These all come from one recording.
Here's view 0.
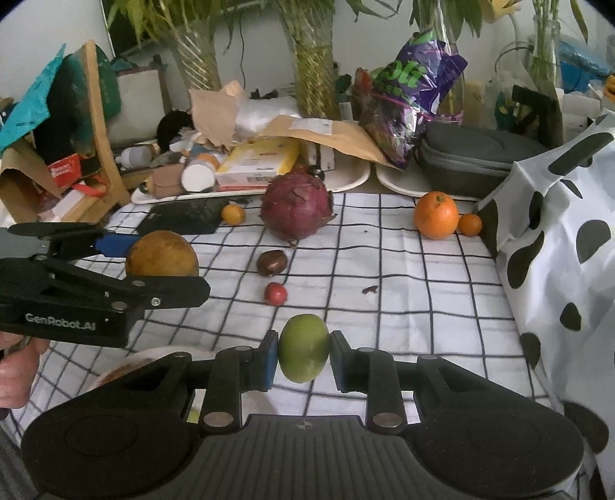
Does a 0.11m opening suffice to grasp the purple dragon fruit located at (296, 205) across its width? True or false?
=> True
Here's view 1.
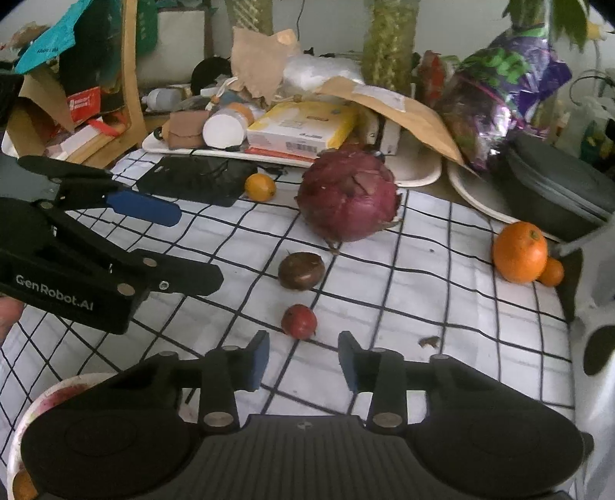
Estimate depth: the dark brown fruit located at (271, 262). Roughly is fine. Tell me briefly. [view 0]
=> Depth: 0.28m.
